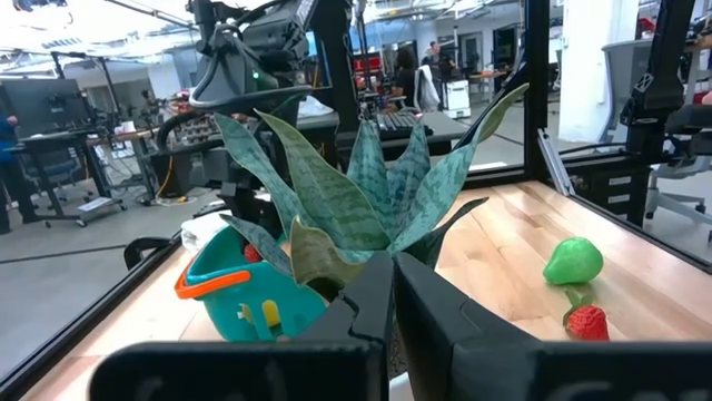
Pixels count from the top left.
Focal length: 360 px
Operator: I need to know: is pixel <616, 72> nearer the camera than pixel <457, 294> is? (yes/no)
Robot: no
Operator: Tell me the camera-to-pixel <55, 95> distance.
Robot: Roughly 3.58 m.
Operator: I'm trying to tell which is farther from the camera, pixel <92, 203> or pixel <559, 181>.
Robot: Pixel <92, 203>, it's more distant.
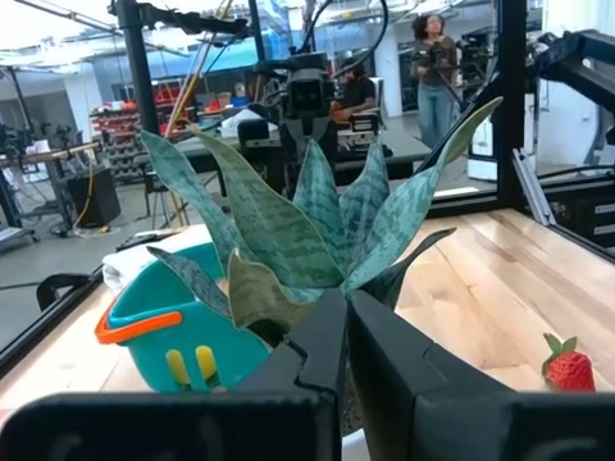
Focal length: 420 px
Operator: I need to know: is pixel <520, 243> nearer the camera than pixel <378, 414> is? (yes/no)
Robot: no
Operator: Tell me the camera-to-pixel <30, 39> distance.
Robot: Roughly 4.26 m.
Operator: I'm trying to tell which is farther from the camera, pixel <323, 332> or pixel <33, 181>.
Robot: Pixel <33, 181>, it's more distant.
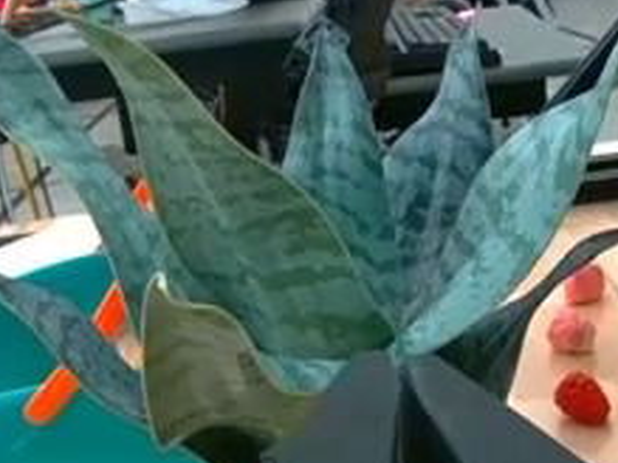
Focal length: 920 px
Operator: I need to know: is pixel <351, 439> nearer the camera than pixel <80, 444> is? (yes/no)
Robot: yes
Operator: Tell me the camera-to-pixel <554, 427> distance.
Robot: Roughly 0.46 m.
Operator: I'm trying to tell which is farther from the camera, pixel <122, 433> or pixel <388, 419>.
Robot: Pixel <122, 433>, it's more distant.
